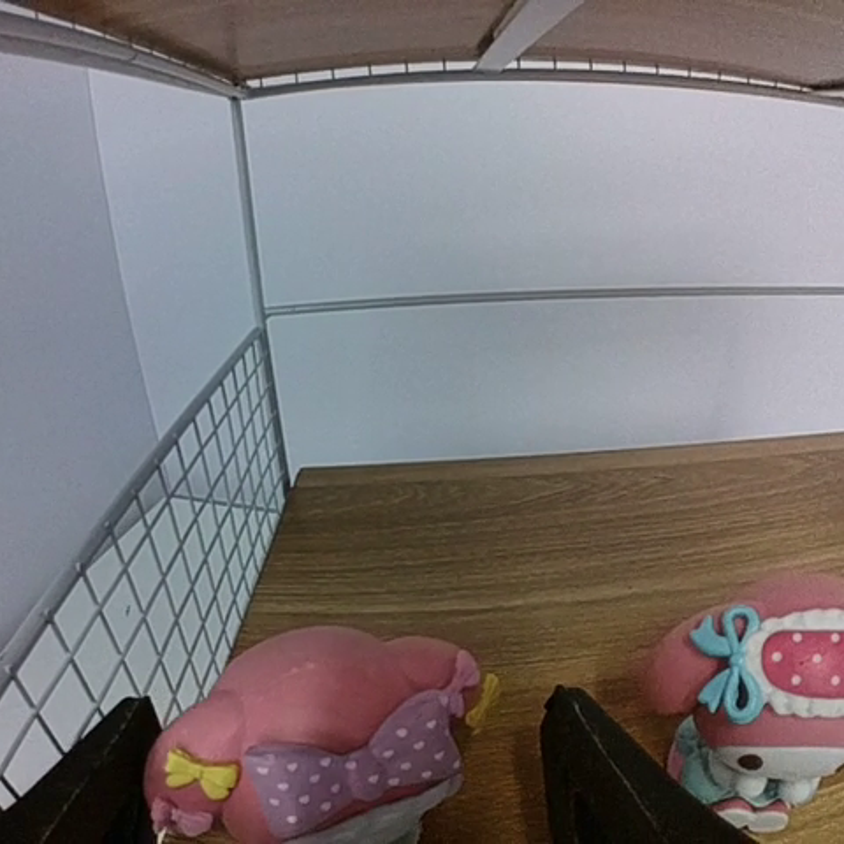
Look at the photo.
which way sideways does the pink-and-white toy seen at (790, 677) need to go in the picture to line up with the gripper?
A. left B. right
A
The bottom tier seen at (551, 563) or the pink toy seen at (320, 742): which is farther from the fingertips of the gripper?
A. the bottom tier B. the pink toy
A
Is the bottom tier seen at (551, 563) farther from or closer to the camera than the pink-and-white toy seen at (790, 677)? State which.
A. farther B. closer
A
